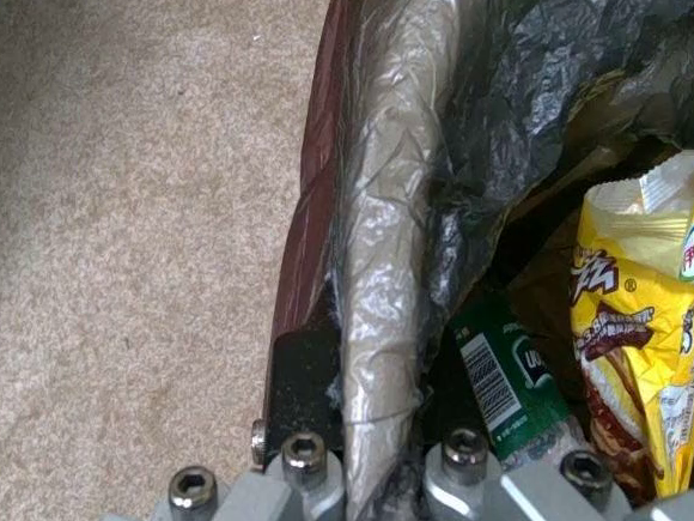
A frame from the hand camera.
**The spot at <546, 58> — depth?**
The spot at <546, 58> sits about 14.3 cm away.

**From this vantage point, how far off is the spot at <90, 452>?**
About 40.5 cm from the camera.

**depth of the spot at <247, 361>**
42.8 cm from the camera.

**Which is closer to the camera if you compare the spot at <571, 17> and the spot at <272, 36>?**
The spot at <571, 17> is closer.

